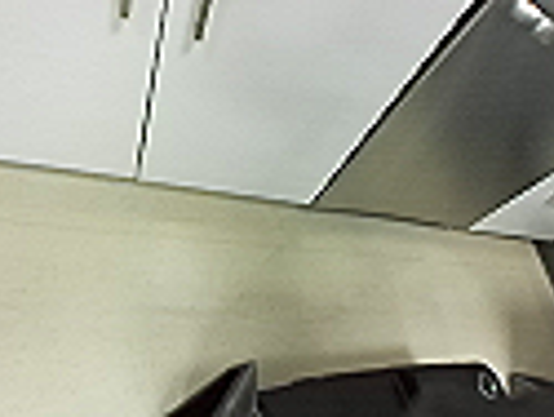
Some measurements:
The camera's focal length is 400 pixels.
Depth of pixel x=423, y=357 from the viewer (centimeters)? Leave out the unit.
115.0
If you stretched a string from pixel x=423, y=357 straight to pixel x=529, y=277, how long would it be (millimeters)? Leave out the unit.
691
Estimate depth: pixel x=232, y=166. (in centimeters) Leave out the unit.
99.4
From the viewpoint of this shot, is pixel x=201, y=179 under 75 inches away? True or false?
True.
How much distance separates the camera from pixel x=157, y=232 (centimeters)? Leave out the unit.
105.2
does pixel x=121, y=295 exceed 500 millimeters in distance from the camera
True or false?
True.
